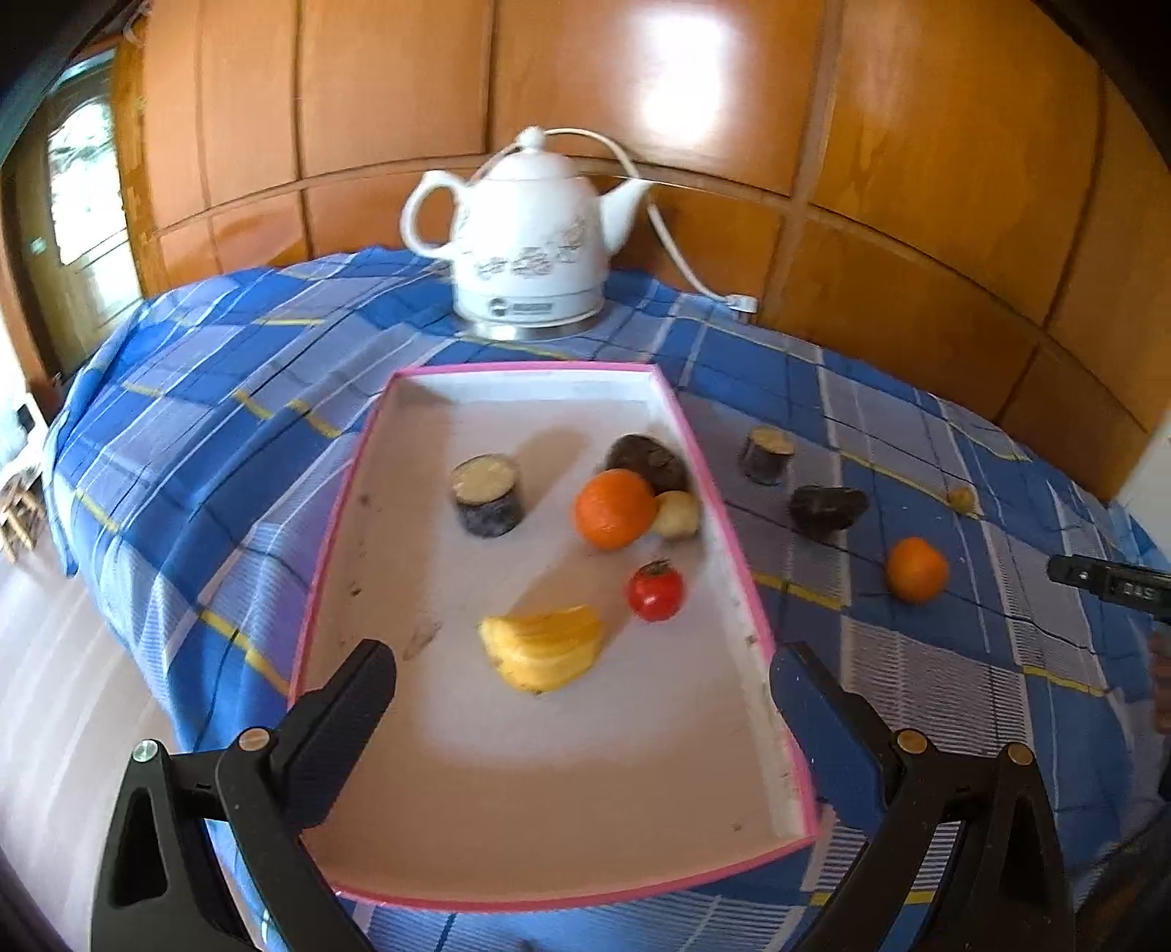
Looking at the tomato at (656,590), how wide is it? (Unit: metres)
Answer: 0.026 metres
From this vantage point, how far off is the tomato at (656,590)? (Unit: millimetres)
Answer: 189 millimetres
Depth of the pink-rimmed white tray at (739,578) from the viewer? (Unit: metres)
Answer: 0.192 metres
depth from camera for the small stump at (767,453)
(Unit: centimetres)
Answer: 27.0 centimetres
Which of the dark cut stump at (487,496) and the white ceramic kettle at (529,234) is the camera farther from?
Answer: the white ceramic kettle
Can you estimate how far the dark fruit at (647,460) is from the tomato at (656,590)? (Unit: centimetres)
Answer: 8.2 centimetres
